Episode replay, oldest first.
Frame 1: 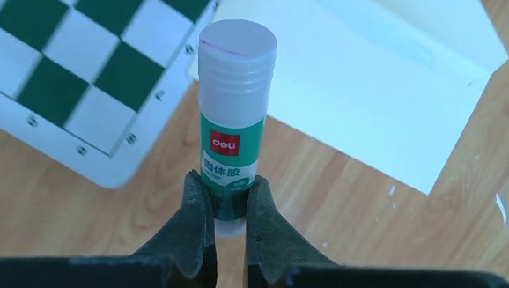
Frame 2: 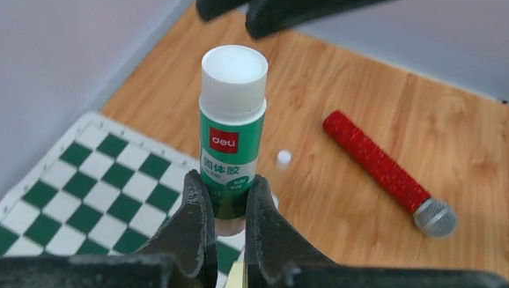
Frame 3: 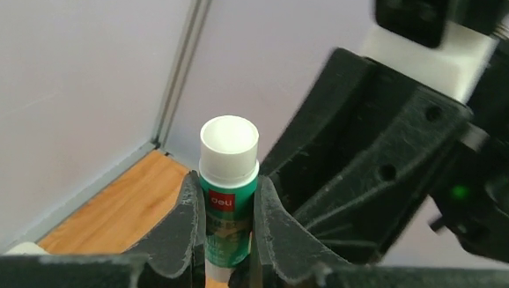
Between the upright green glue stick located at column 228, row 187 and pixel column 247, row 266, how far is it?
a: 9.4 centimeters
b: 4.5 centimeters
b
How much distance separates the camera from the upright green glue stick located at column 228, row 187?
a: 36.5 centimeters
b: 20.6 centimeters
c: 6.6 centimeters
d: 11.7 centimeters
d
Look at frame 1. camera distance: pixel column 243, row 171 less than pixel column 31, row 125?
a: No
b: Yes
b
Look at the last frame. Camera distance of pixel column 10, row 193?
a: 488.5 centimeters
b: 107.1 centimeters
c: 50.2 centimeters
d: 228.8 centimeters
c
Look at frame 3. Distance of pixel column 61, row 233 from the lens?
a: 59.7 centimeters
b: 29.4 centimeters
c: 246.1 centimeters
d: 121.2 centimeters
a
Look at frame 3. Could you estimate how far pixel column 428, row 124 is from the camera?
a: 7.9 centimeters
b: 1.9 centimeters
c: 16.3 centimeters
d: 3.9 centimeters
c
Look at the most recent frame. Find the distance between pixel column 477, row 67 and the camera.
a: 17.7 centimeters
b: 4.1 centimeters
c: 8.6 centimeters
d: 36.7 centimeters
a
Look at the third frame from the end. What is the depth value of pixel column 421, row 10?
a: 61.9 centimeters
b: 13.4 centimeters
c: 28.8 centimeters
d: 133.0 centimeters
c
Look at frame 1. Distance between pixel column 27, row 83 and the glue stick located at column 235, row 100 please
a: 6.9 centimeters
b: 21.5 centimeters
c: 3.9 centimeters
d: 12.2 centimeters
b
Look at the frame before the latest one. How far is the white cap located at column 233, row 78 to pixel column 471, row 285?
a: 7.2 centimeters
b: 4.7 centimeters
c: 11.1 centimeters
a
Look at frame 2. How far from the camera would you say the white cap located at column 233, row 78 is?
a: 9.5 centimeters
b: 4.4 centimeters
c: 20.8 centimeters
a
